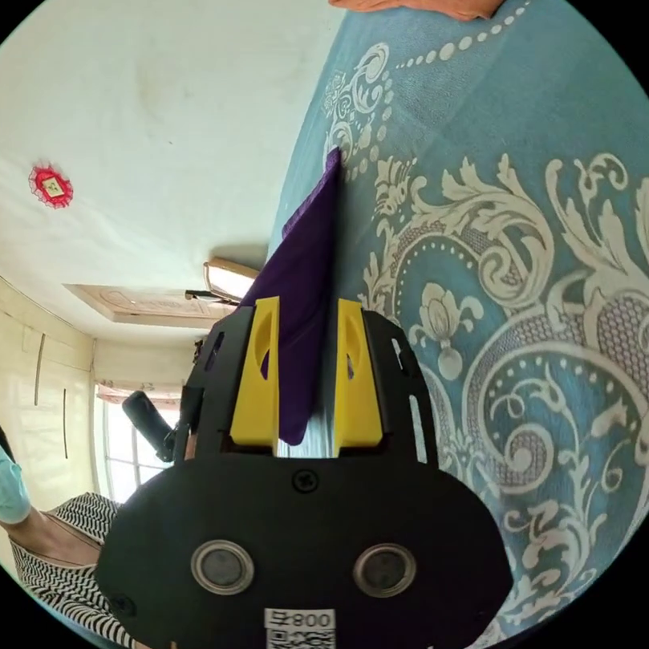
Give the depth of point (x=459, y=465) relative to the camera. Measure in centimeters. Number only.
11.5
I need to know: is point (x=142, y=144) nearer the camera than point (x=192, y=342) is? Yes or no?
yes
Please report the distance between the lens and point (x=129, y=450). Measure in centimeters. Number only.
278.7
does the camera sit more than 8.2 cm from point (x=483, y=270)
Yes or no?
yes
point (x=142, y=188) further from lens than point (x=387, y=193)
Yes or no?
yes
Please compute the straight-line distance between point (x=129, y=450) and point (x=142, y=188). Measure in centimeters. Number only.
459.1
